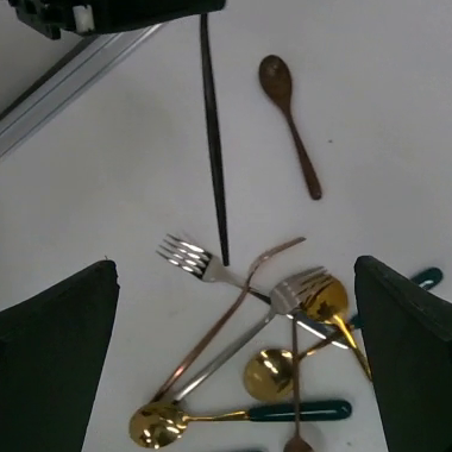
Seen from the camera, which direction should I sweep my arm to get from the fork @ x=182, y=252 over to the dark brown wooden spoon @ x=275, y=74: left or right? Right.
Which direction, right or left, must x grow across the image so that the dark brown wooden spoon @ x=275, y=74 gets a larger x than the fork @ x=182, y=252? Right.
